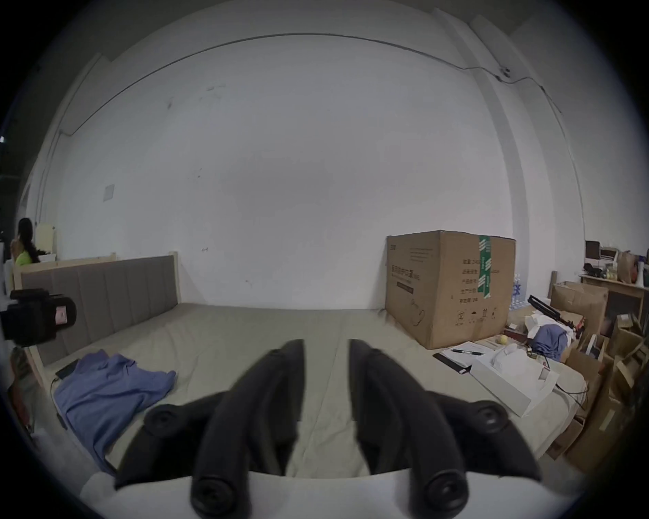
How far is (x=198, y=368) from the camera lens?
498 mm

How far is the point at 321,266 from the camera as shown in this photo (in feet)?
4.12

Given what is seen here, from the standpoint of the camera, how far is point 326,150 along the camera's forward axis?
1.21m

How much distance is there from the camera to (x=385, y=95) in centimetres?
118.2

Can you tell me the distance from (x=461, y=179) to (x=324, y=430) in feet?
5.82

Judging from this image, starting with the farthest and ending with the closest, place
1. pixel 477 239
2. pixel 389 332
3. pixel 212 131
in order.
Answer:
pixel 212 131
pixel 389 332
pixel 477 239

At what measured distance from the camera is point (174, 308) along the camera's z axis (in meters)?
1.06

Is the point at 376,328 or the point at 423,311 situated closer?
the point at 423,311

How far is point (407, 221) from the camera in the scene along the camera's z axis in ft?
4.12

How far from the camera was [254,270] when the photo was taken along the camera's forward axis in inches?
48.52

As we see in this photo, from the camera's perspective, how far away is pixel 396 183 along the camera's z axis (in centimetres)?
123.6

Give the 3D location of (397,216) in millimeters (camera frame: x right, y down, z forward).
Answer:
(496, -292, 1253)

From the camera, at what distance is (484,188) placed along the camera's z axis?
1248 mm

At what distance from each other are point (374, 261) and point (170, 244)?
59.32 inches

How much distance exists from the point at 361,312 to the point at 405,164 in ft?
3.56

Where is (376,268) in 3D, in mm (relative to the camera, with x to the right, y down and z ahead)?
(350, 62, 1275)

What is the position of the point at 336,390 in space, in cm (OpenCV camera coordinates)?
(3.6, 37.6, 47.8)

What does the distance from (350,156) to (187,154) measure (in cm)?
125.6

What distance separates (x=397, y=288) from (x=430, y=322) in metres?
0.39

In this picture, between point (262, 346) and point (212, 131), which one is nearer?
point (262, 346)

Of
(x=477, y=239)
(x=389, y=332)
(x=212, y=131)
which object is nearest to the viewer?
(x=477, y=239)

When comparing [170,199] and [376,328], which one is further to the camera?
[170,199]

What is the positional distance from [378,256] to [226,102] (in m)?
1.74
